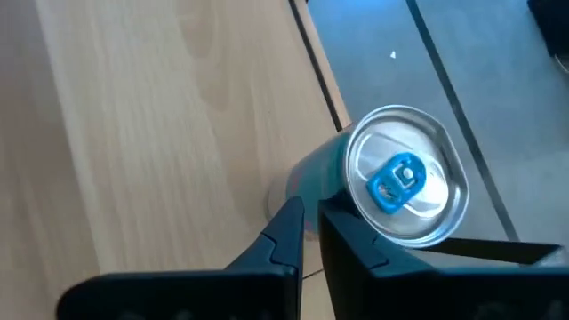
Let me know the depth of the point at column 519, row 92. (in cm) Close to 178.2 centimeters.
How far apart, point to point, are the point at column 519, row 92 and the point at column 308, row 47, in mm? It's about 2095 millimeters.
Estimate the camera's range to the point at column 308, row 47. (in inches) 10.7 inches.
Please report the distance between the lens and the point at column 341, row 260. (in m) 0.074 meters or so.
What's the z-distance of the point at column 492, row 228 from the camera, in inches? I'd say 58.1 inches.
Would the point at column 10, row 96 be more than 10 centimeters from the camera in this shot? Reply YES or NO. YES
